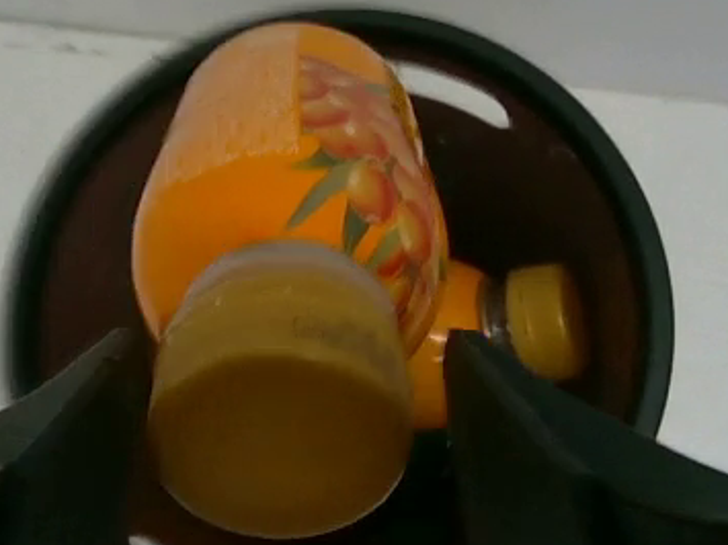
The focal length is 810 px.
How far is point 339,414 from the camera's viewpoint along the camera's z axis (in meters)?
0.117

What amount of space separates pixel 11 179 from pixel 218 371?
48.2cm

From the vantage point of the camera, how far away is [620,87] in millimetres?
512

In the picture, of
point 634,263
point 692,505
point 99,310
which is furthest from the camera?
point 99,310

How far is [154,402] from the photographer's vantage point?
11.8 cm

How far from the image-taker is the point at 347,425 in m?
0.118

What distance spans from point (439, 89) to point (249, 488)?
200mm

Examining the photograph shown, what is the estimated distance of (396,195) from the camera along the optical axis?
6.28 inches

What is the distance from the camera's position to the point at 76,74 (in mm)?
553

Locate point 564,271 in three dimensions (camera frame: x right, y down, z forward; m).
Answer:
(0.068, -0.001, 0.283)

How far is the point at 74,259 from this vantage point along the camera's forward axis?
259mm

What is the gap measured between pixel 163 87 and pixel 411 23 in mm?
89

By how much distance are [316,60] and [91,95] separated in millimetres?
411

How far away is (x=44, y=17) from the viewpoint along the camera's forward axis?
548mm

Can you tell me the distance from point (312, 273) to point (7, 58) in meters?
0.523

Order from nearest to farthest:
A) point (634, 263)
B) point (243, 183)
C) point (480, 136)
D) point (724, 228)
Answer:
point (243, 183) < point (634, 263) < point (480, 136) < point (724, 228)

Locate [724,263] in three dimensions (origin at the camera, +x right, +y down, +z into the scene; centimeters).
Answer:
(20.8, -0.6, 48.3)

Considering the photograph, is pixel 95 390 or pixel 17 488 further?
pixel 95 390

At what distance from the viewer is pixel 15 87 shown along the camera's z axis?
1.819 feet

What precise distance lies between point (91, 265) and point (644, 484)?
0.219 m

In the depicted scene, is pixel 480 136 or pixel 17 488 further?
pixel 480 136

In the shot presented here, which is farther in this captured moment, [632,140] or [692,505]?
[632,140]

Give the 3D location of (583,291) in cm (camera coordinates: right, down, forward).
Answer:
(7.3, 0.6, 27.7)
